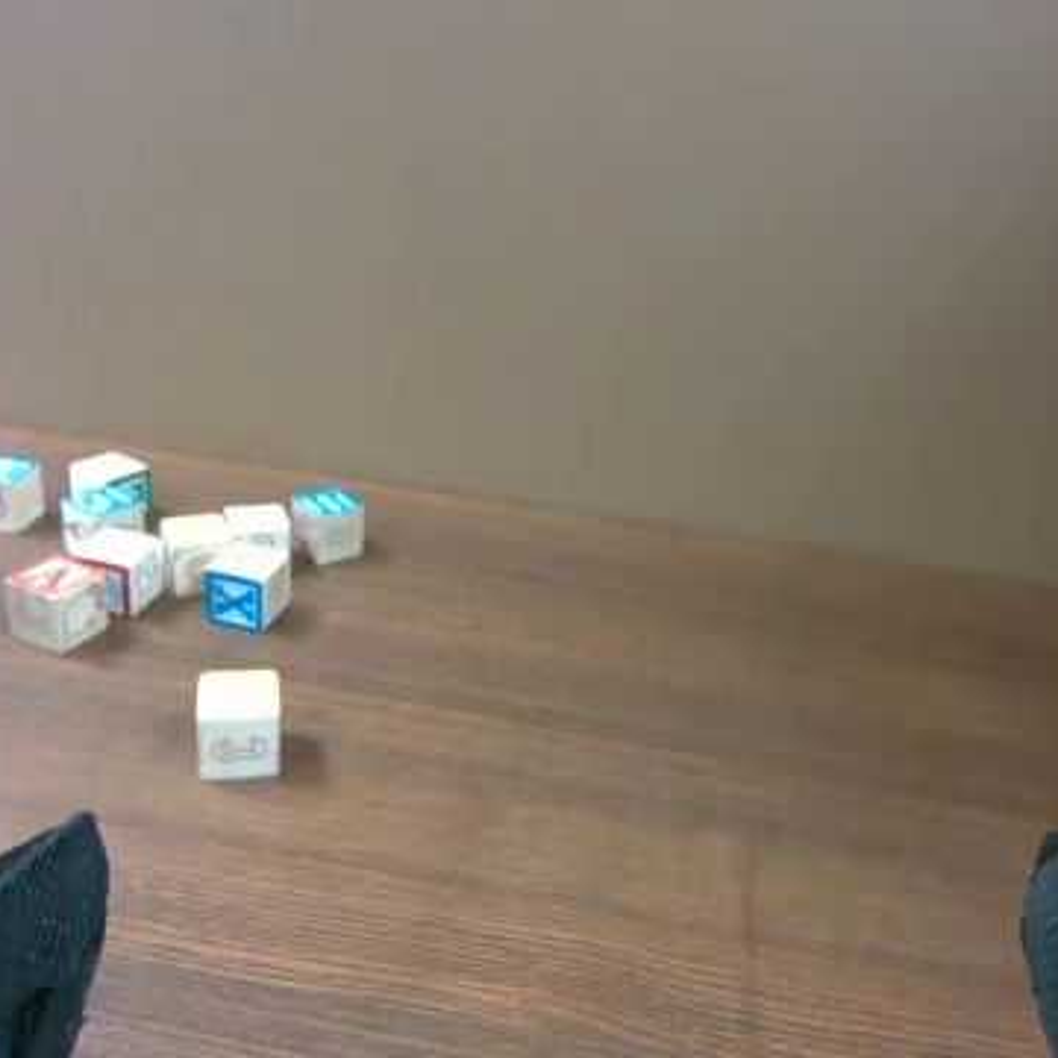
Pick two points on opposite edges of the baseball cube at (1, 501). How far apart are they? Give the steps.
Physical size: about 4.0 cm
Edges: (1, 456), (1, 530)
Apparent size = 530 - 456 = 74 px
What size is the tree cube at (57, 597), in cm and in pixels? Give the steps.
Physical size: about 4.3 cm
Edges: (57, 556), (57, 650)
Apparent size = 650 - 556 = 94 px
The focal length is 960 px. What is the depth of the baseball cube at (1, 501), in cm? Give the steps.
Distance from the camera = focal length * physical size / apparent size = 960 * 4.0 / 74 = 51.9 cm
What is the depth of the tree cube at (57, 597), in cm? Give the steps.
Distance from the camera = focal length * physical size / apparent size = 960 * 4.3 / 94 = 43.9 cm
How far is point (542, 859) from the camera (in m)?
0.354
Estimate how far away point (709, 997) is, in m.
0.309
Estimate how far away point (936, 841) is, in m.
0.392
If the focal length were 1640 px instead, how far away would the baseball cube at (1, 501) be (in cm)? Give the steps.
Distance from the camera = focal length * physical size / apparent size = 1640 * 4.0 / 74 = 88.6 cm
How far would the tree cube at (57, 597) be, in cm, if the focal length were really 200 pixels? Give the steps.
Distance from the camera = focal length * physical size / apparent size = 200 * 4.3 / 94 = 9.1 cm
